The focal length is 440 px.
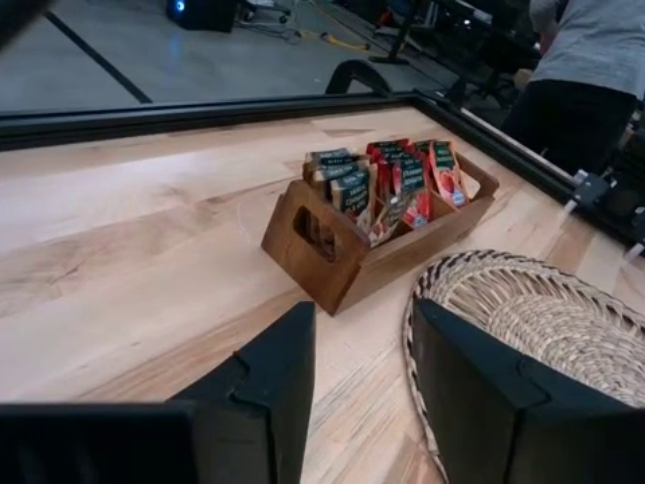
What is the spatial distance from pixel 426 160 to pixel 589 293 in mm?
220

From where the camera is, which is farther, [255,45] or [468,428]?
[255,45]

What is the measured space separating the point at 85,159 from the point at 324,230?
186 millimetres

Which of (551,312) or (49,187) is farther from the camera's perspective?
(551,312)

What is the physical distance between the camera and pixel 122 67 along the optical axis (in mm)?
2219

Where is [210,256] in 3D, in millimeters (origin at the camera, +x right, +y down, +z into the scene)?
(-74, 9, 290)

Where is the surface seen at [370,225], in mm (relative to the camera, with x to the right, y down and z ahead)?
(33, -12, 304)

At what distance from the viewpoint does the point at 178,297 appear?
0.253m

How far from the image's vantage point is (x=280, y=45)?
351.2 cm

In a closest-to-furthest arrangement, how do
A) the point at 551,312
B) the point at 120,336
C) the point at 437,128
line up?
1. the point at 120,336
2. the point at 551,312
3. the point at 437,128

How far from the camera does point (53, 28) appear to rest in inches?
90.11

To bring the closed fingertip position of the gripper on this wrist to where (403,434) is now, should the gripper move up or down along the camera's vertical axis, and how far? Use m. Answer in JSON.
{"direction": "down", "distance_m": 0.085}

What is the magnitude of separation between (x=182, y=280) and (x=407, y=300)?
16.4cm

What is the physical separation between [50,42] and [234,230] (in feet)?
8.024

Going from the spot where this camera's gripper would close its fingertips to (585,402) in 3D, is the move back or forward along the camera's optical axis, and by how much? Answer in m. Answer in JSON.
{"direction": "back", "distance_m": 0.052}

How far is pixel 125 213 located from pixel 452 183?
279 mm

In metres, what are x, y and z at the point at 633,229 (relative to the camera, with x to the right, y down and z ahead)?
(0.439, -0.018, 0.603)

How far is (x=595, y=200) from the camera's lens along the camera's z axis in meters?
0.633

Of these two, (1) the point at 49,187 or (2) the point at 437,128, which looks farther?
(2) the point at 437,128

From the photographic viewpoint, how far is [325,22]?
437.0cm

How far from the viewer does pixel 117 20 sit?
106.76 inches

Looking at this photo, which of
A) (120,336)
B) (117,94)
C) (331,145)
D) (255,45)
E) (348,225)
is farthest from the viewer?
(255,45)

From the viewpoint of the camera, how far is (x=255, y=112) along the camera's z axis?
1.540 ft

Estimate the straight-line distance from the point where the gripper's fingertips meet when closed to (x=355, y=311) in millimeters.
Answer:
193

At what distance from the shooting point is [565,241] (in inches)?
20.90

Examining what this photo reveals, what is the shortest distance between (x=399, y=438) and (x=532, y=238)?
1.172 ft

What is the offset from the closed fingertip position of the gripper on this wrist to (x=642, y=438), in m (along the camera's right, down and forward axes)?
(0.017, -0.003, -0.071)
